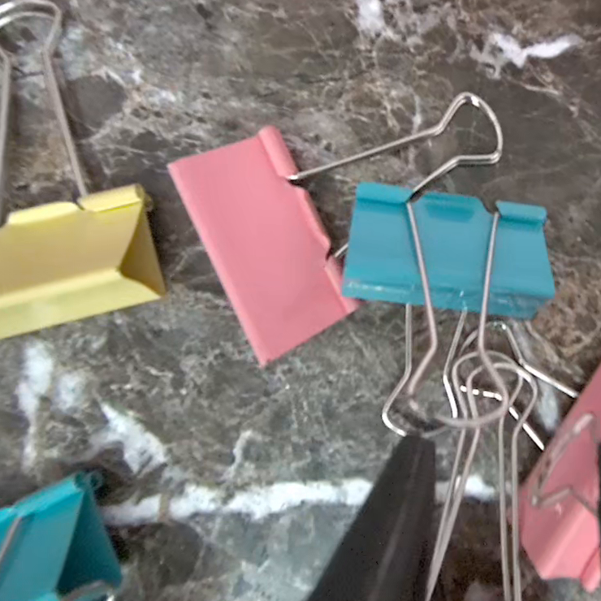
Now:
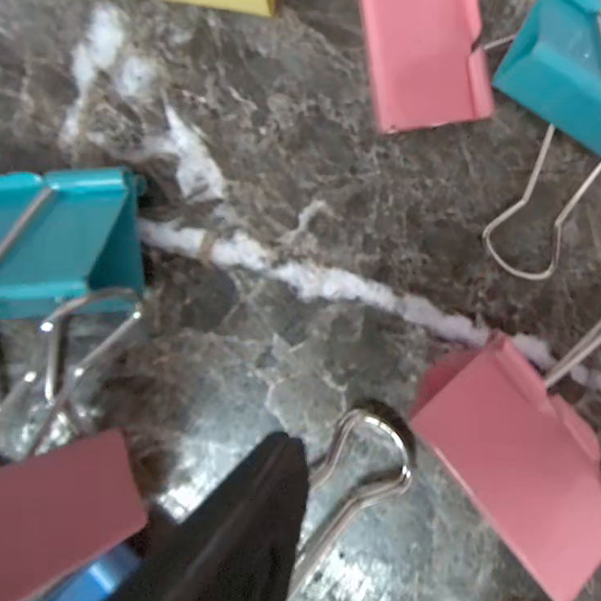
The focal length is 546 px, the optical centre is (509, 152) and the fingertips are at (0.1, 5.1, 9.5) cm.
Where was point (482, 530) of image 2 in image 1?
out of view
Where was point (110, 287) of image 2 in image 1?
[77, 587]
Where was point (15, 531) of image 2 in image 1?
out of view
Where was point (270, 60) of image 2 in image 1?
[173, 331]
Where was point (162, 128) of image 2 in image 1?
[102, 423]
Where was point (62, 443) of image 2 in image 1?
out of view
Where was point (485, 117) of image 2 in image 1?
[353, 310]
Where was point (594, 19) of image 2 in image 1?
[405, 207]
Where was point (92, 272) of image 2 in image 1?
[61, 580]
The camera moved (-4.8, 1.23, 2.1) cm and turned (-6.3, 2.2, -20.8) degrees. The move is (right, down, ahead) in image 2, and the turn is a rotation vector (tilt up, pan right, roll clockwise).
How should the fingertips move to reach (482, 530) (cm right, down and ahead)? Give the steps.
Same point in image 1: out of view, so can't triangulate
Estimated depth ≈ 12.9 cm
Right of the camera ≈ -0.6 cm
Down from the camera ≈ 8.3 cm
From the fingertips = (right, down, depth) - fingertips = (-0.6, 8.3, 12.9) - (0.1, 5.1, 9.5) = (-0.7, 3.2, 3.4) cm
Is that point where the fingertips would close? no
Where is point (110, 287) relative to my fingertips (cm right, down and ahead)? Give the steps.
Same point in image 1: (77, 587)
Lens distortion: small
With the camera's turn undone = (77, 587) rotated by (6.3, -2.2, 20.8) degrees = (-44, 336)
Disparity in x = -44 - 110 = -154 px
Pixels from centre = -44 - 509 = -553 px
Depth = (focal length · move right - pixels from centre · move ahead) / disparity = (546 · (-4.8) - (-553) · 2.1) / (-154) = (-2620.8 - (-1161.3)) / (-154) = -1459.5 / (-154) = 9.5 cm
Right of the camera ≈ -7.0 cm
Down from the camera ≈ 2.2 cm
From the fingertips = (right, down, depth) - fingertips = (-7.0, 2.2, 9.5) - (0.1, 5.1, 9.5) = (-7.1, -2.9, 0.0) cm
Is that point where the fingertips would close? no
